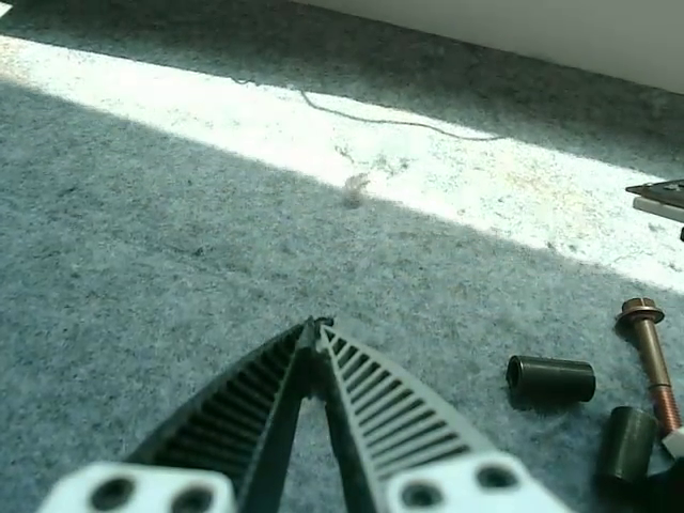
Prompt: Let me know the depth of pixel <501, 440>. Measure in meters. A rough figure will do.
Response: 0.21 meters.

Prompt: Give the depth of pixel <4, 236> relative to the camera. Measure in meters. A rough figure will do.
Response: 0.25 meters.

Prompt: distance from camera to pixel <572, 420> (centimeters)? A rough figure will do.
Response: 22 centimeters.

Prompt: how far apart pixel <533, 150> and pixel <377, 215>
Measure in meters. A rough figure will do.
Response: 0.13 meters.

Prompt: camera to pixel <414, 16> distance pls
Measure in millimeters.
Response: 425 millimeters.

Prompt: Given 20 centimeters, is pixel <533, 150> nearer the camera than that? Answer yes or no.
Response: No.

